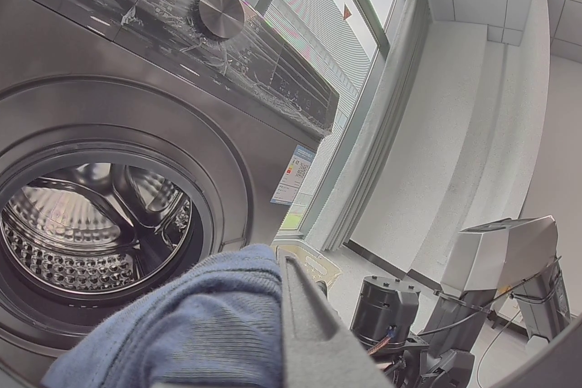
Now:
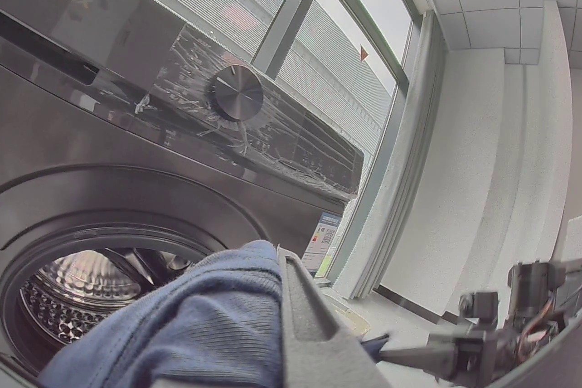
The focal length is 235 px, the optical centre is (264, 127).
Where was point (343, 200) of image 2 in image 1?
[317, 135]
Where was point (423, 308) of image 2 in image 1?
[390, 265]
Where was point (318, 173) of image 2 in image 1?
[294, 103]
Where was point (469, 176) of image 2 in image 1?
[441, 143]
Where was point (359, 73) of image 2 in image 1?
[339, 33]
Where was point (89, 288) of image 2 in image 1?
[69, 234]
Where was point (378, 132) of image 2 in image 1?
[355, 94]
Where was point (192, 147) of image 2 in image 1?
[175, 62]
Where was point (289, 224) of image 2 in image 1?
[265, 153]
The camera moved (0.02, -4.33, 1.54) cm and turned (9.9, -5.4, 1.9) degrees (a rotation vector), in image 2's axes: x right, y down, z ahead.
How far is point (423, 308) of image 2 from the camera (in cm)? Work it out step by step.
Match in image 1: (390, 265)
Lens distortion: too large to triangulate
Depth ≈ 150.6 cm
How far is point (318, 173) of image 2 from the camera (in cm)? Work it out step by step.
Match in image 1: (294, 103)
Lens distortion: small
With the camera's turn undone = (294, 103) rotated by (-9.9, 5.4, -1.9) degrees = (317, 142)
Parallax in y = 142 - 173 = -31 px
Pixels from centre = 142 - 127 = 15 px
Depth = (focal length × move down - pixels from centre × move ahead) / parallax = (235 × (-4.33) - 15 × 1.54) / (-31) = (-1017.55 - 23.1) / (-31) = -1040.65 / (-31) = 33.6 cm
